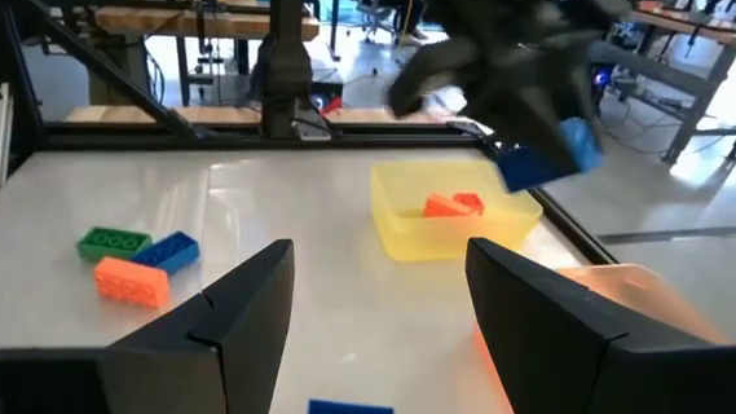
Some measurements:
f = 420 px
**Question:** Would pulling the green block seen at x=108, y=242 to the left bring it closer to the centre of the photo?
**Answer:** no

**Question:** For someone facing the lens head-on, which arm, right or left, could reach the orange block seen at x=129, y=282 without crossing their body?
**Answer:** right

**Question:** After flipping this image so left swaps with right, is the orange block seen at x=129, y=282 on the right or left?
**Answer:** right

